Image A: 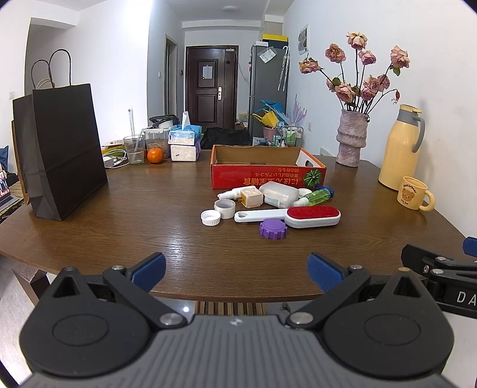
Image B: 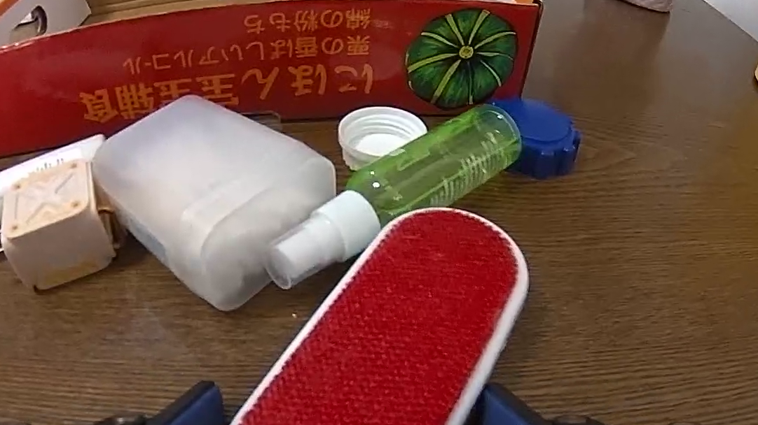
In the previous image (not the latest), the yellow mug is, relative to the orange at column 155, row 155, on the right.
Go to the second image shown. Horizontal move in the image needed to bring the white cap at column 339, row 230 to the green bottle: right.
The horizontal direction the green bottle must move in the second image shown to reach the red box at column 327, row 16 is left.
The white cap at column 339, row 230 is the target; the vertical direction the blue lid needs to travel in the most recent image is down.
